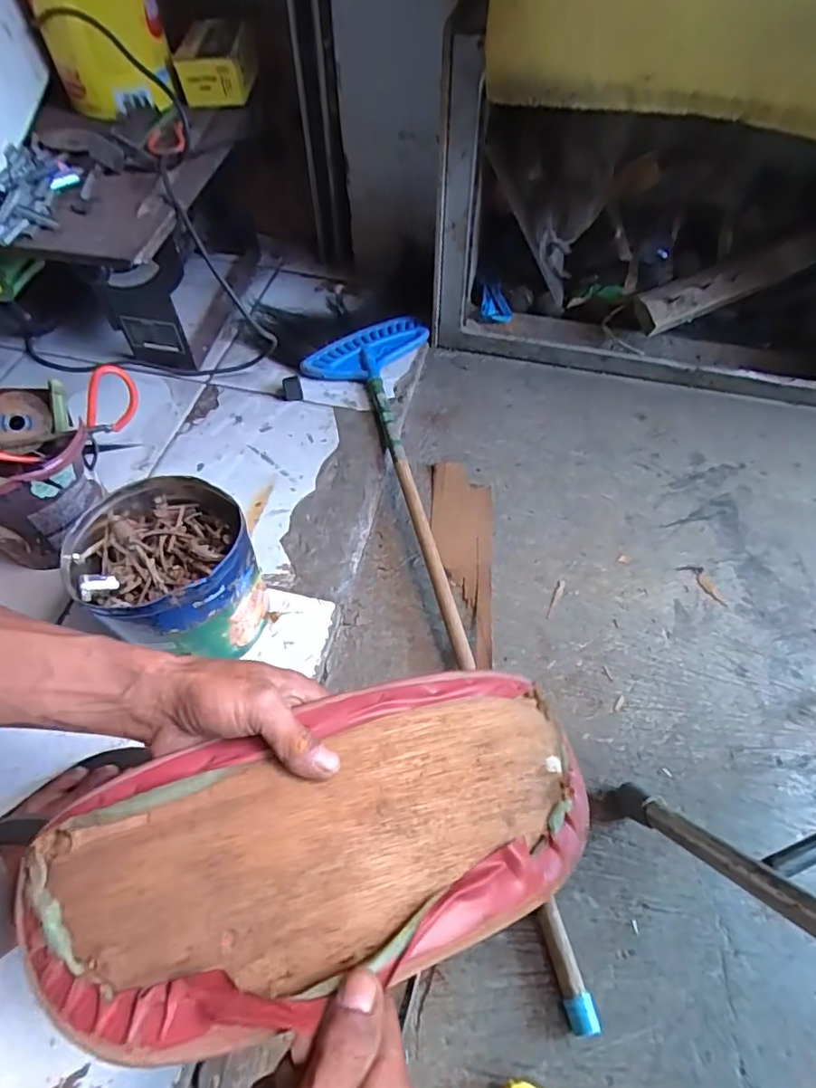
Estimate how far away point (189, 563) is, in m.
0.50
